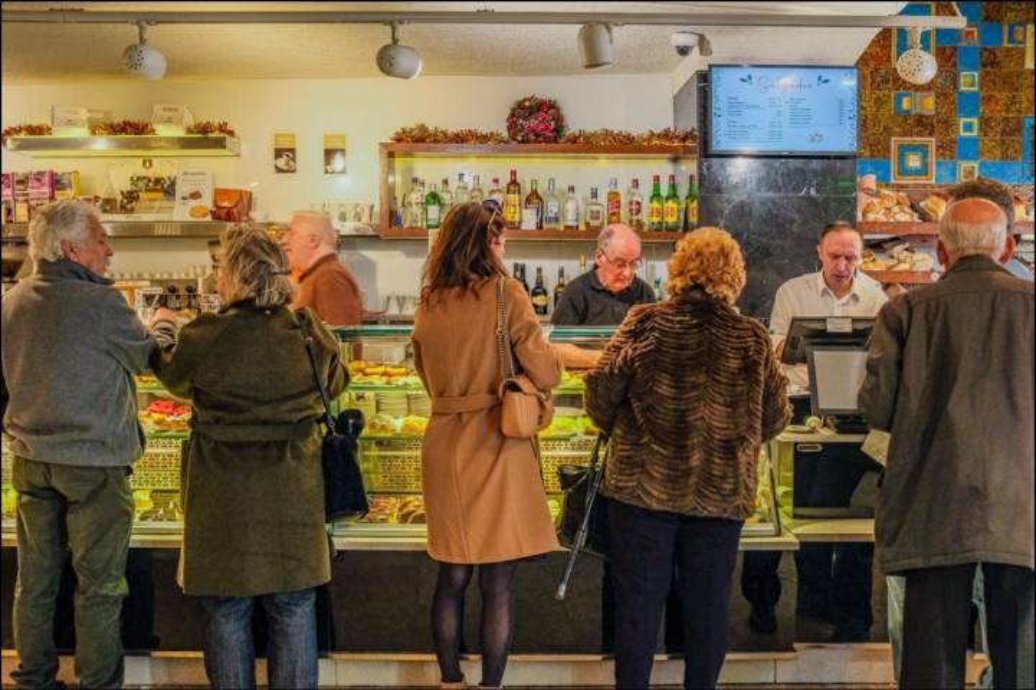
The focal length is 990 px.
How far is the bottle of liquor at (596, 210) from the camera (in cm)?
672.7
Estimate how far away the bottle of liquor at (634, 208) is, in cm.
667.6
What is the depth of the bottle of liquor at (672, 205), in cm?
659.0
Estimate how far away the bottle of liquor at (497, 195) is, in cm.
673.0
